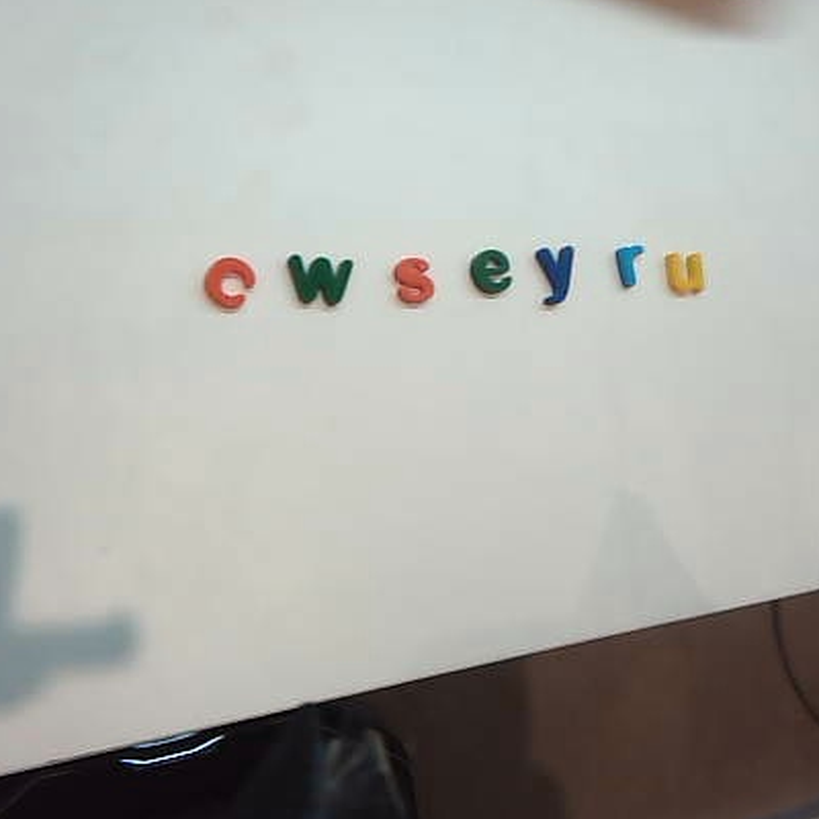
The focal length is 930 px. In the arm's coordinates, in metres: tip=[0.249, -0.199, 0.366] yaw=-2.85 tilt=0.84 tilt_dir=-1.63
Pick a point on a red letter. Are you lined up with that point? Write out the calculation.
Red letter: pixel (230, 265)
Spot straight below the gripper: (102, 644)
Error right in the image: about 0.038 m
Error up in the image: about 0.175 m
Image right, in the arm's axes = (cos(yaw), sin(yaw)) = (cos(-2.85), sin(-2.85)) = (-0.958, -0.287)
Image up, in the arm's axes = (-sin(yaw), cos(yaw)) = (0.287, -0.958)
Move = error right * image right + error up * image up = 0.038 * (-0.958, -0.287) + 0.175 * (0.287, -0.958) = (0.014, -0.179) m
Goal = tip + move = (0.249, -0.199) + (0.014, -0.179) = (0.263, -0.378) m
Distance to move = sqrt(0.014^2 + (-0.179)^2) = 0.180 m
Lined up (within 0.02 m)? 0.180 >= 0.02, so no
